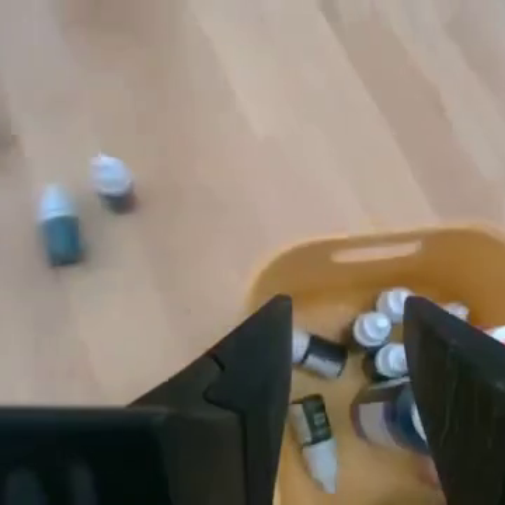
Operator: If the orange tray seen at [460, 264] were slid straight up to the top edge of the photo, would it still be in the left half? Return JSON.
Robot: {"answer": "no"}
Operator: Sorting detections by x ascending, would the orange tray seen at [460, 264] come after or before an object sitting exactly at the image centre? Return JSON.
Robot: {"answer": "after"}
